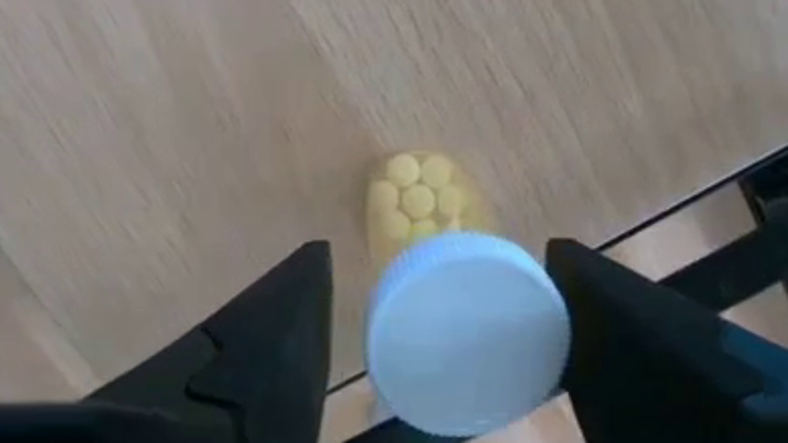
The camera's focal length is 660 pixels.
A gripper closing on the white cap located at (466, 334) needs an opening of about 0.026 m.
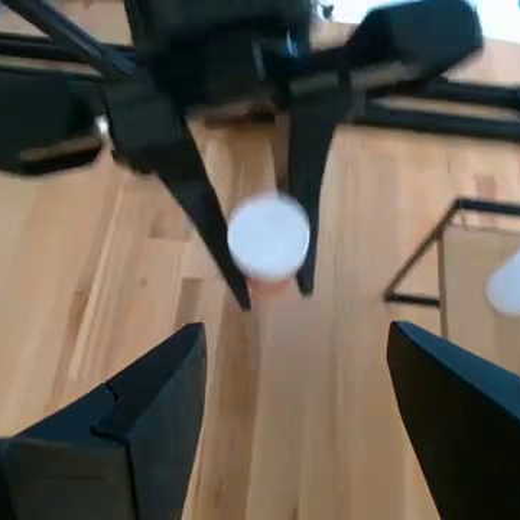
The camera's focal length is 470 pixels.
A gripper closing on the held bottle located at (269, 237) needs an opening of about 0.031 m.
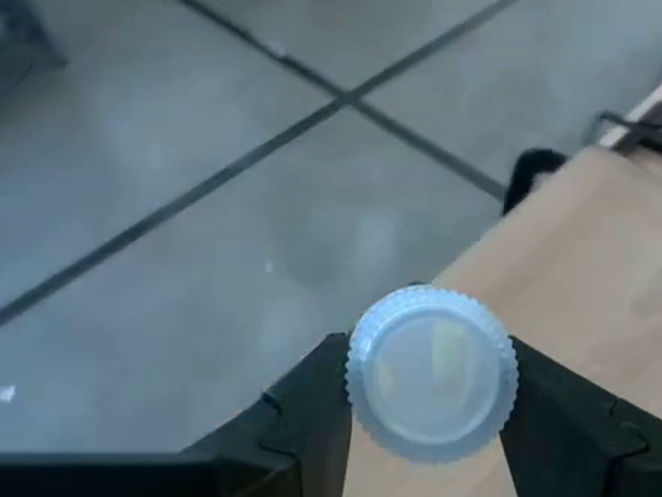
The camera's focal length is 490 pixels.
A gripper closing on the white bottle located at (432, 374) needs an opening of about 0.031 m.
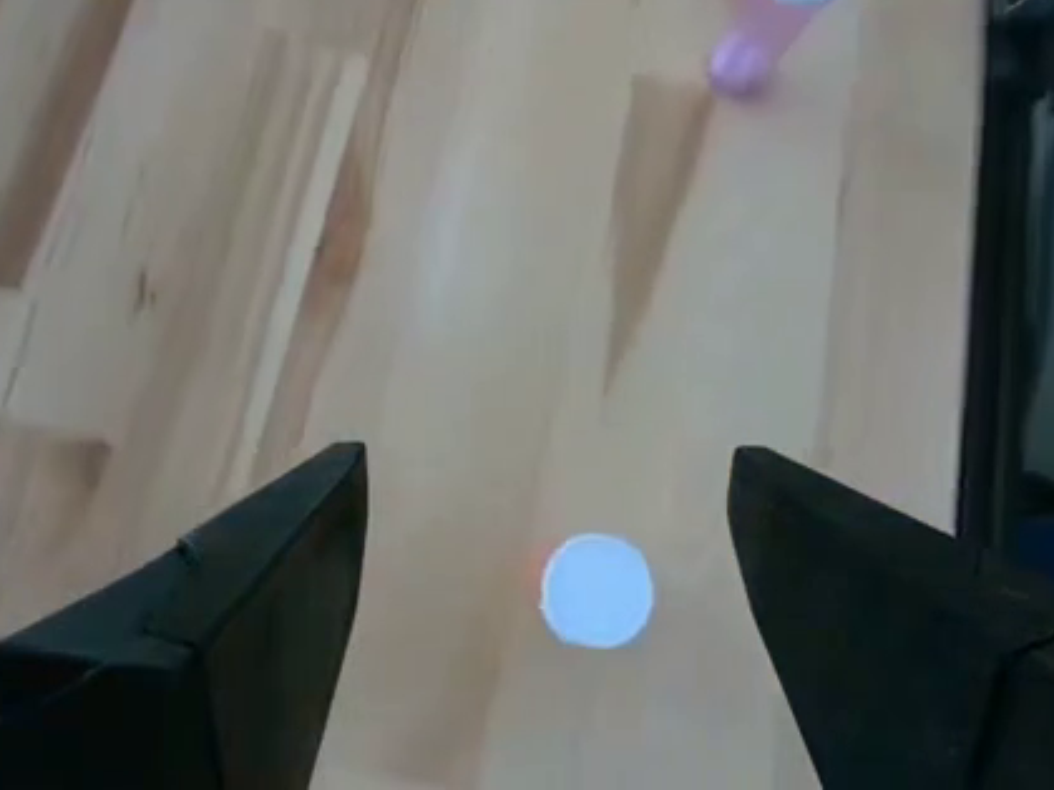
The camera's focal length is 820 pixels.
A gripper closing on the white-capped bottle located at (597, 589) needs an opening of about 0.027 m.
